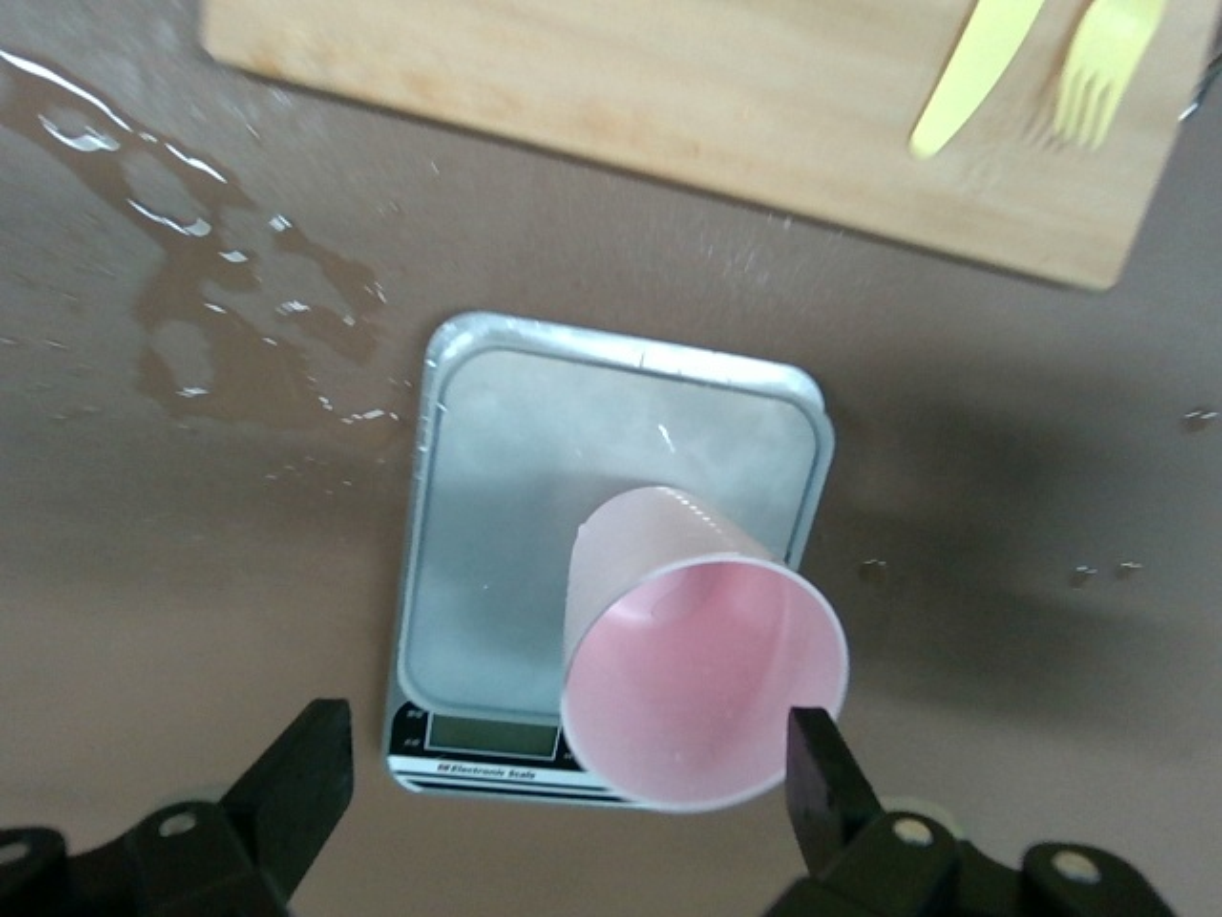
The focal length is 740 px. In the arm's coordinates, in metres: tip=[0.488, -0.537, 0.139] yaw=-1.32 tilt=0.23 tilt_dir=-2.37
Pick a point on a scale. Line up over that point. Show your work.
Scale: at (548, 419)
Where the gripper would land: (561, 655)
Offset right in the picture ~ 0.002 m
Offset up in the picture ~ 0.051 m
Picture right, in the arm's axes = (cos(yaw), sin(yaw)) = (cos(-1.32), sin(-1.32)) = (0.248, -0.969)
Picture up, in the arm's axes = (-sin(yaw), cos(yaw)) = (0.969, 0.248)
Move = offset right * picture right + offset up * picture up = 0.002 * (0.248, -0.969) + 0.051 * (0.969, 0.248) = (0.050, 0.011) m
Goal = tip + move = (0.488, -0.537) + (0.050, 0.011) = (0.538, -0.526) m
Length of the move = sqrt(0.050**2 + 0.011**2) = 0.051 m
Already lined up (within 0.02 m)? 0.051 >= 0.02, so no
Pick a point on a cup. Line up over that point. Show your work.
Cup: at (697, 639)
Where the gripper would land: (561, 655)
Offset right in the picture ~ 0.050 m
Offset up in the picture ~ -0.027 m (measured in the arm's xy plane; from this camera angle, the point appears above the landing spot)
Picture right, in the arm's axes = (cos(yaw), sin(yaw)) = (cos(-1.32), sin(-1.32)) = (0.248, -0.969)
Picture up, in the arm's axes = (-sin(yaw), cos(yaw)) = (0.969, 0.248)
Move = offset right * picture right + offset up * picture up = 0.050 * (0.248, -0.969) + (-0.027) * (0.969, 0.248) = (-0.014, -0.055) m
Goal = tip + move = (0.488, -0.537) + (-0.014, -0.055) = (0.474, -0.592) m
Length of the move = sqrt((-0.014)**2 + (-0.055)**2) = 0.057 m
Already lined up (within 0.02 m)? 0.057 >= 0.02, so no
